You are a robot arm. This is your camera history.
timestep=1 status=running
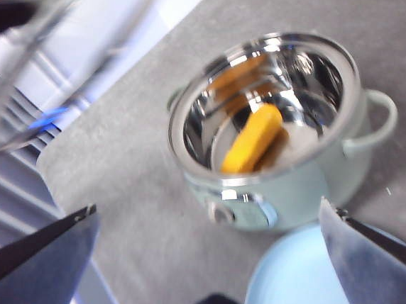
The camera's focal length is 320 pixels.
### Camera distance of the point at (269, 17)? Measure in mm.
722 mm

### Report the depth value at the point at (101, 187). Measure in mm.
627 mm

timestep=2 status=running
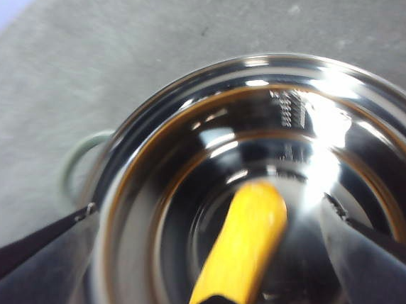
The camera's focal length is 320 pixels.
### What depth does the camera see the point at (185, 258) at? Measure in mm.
257 mm

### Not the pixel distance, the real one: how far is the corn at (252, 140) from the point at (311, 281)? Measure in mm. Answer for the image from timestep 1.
181 mm

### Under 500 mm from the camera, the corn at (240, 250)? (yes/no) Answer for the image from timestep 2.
yes

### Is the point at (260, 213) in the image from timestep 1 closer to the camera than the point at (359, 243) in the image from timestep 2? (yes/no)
no

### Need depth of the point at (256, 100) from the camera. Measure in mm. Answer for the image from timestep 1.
477 mm

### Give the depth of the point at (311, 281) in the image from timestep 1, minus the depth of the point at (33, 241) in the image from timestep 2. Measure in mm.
264 mm

